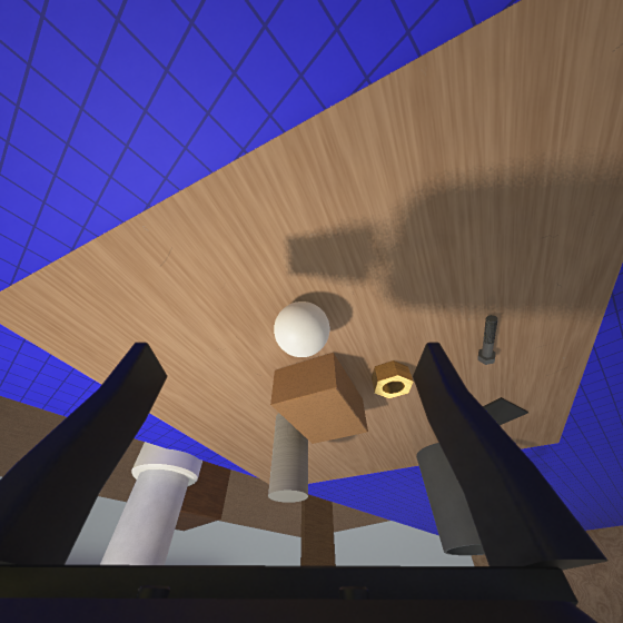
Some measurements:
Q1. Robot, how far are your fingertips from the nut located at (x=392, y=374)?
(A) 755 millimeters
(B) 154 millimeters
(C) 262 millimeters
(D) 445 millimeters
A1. (B) 154 millimeters

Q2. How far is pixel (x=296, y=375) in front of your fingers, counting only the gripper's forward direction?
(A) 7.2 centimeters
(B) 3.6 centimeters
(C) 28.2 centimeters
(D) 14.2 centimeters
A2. (A) 7.2 centimeters

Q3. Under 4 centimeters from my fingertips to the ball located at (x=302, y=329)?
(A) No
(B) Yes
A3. (A) No

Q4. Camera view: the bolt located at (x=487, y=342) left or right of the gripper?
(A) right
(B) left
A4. (A) right

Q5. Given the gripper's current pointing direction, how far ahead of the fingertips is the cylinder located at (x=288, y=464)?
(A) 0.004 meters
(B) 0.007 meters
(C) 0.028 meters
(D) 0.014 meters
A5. (C) 0.028 meters

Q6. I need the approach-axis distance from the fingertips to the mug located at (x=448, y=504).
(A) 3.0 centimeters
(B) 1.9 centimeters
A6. (B) 1.9 centimeters

